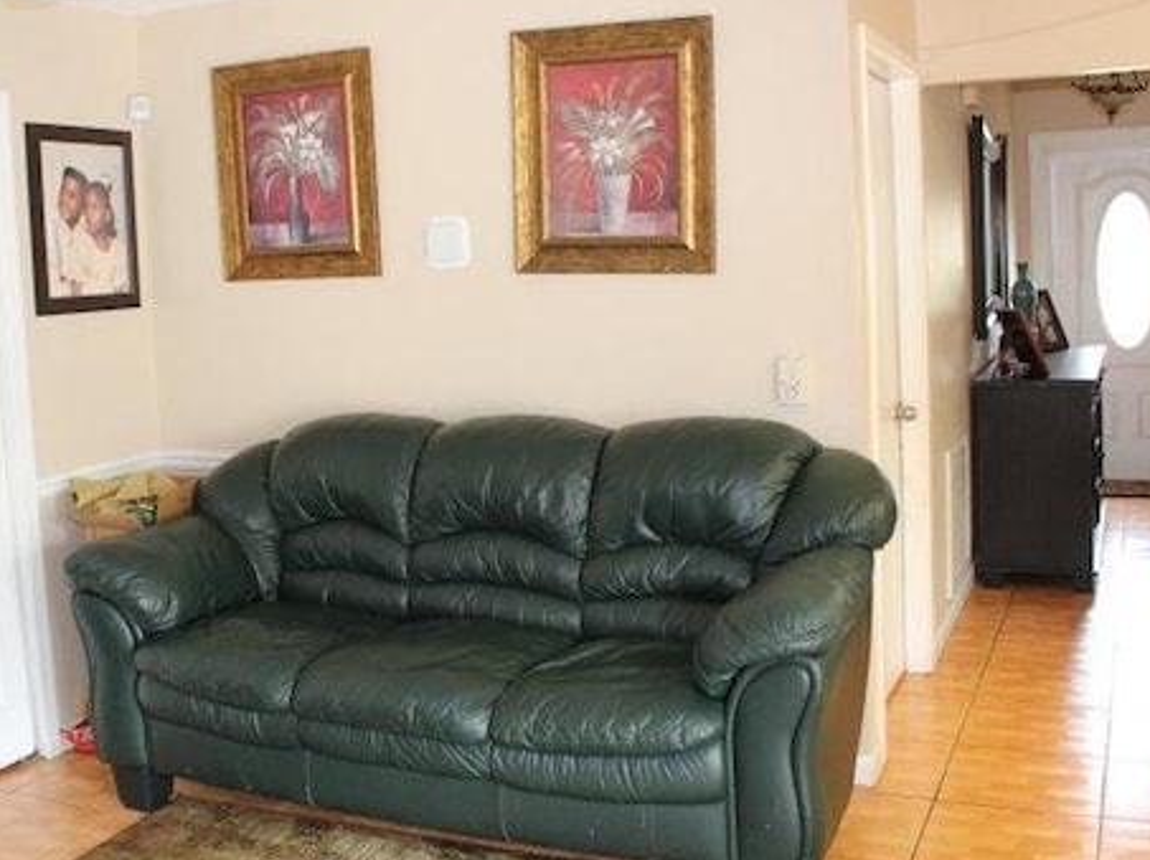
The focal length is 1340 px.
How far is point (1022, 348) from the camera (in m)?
5.69
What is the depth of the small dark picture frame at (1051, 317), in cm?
696.5
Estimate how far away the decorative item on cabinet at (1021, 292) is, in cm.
676.6
